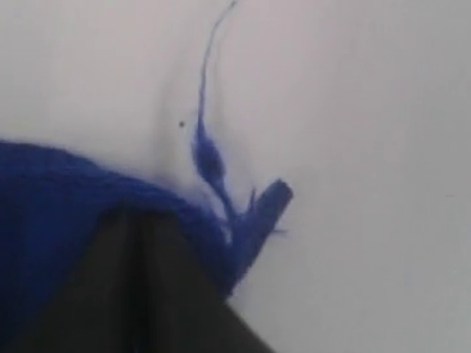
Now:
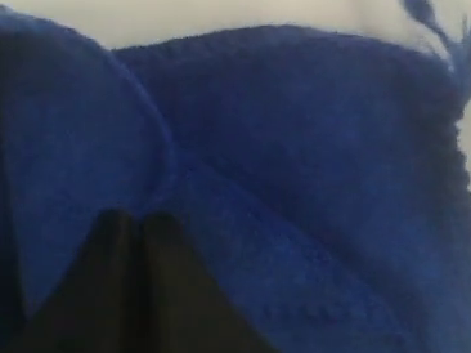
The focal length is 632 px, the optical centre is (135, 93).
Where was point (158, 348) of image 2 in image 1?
on the gripper
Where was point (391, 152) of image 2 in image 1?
hidden
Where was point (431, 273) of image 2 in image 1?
out of view
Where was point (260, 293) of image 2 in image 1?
out of view
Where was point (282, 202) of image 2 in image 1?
out of view
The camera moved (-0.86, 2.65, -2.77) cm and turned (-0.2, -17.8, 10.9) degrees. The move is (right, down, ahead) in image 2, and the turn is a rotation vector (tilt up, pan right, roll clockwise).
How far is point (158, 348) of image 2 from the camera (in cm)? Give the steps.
In image 1: it moves with the camera, so can't triangulate
Depth ≈ 7.7 cm
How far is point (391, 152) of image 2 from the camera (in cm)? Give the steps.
In image 1: hidden, so can't triangulate
Depth ≈ 14.5 cm
